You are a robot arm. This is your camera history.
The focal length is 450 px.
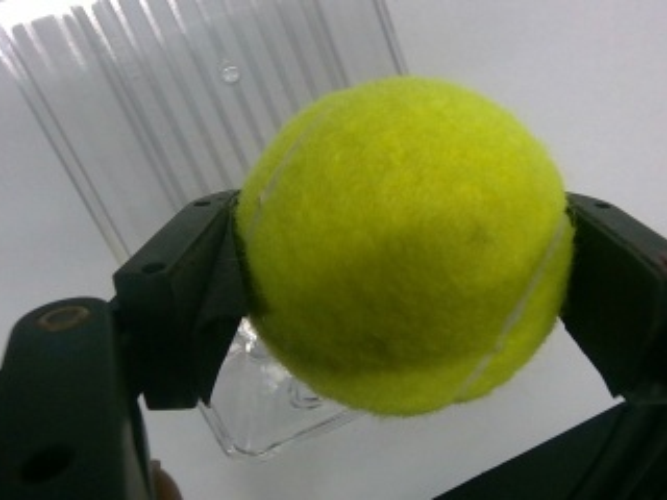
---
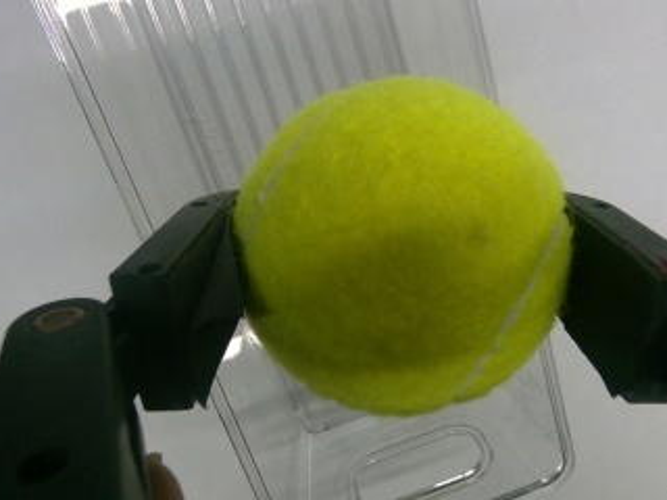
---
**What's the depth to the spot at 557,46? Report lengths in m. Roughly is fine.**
0.18 m.

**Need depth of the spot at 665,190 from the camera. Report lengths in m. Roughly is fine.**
0.20 m.

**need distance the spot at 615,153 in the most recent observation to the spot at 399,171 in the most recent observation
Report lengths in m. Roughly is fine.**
0.18 m.

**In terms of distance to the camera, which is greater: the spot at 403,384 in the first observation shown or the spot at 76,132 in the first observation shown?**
The spot at 76,132 in the first observation shown.

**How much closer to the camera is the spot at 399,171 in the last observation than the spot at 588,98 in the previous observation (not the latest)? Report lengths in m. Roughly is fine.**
0.16 m.

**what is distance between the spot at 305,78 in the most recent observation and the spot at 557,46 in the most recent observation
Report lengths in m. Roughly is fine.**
0.11 m.

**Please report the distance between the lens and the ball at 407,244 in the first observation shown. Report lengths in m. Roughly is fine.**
0.06 m.

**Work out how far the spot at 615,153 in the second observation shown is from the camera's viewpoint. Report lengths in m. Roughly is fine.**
0.20 m.

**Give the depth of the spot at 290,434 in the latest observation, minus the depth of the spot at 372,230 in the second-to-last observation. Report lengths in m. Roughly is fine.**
0.15 m.

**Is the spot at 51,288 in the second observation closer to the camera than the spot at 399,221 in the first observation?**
No.

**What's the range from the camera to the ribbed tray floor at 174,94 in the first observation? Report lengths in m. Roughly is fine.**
0.19 m.

